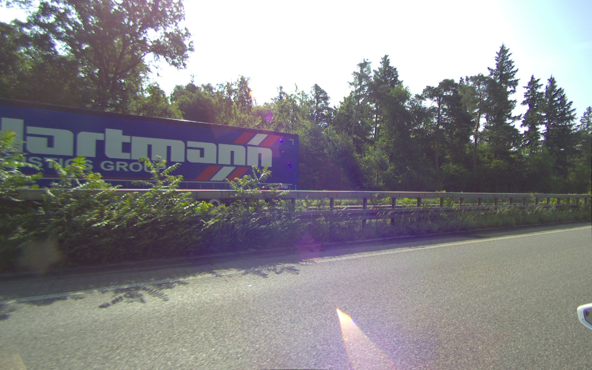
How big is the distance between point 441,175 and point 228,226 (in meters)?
58.9

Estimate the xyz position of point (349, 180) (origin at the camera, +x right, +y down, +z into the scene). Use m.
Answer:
(6.70, -0.82, 39.61)

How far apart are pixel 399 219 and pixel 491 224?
4.69 m

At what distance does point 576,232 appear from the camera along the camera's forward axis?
36.3 ft

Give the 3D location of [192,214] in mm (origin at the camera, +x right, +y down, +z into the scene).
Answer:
(-2187, 538, 6284)

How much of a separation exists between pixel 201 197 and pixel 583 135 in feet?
349

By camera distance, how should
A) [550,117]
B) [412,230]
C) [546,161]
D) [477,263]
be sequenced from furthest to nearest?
[550,117] → [546,161] → [412,230] → [477,263]

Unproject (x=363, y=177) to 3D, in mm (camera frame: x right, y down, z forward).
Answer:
(8859, -1303, 40948)

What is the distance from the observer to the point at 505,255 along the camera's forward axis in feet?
22.8

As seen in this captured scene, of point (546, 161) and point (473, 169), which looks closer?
point (473, 169)

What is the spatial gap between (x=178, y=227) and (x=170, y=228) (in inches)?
5.5

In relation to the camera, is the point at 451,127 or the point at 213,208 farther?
the point at 451,127

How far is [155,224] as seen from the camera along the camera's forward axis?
20.0 feet

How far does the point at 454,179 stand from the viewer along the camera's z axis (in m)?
56.2

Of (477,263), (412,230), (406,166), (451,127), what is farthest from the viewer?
(451,127)

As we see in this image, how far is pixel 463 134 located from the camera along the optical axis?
1982 inches

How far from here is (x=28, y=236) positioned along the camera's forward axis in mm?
4859

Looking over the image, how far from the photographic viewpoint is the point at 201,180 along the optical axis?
1326 cm

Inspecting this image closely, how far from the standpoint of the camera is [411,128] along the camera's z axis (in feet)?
200

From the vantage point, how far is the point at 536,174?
67.8m

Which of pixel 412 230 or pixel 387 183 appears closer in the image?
pixel 412 230

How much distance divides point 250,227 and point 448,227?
23.1 feet

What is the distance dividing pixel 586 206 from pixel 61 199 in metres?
23.7
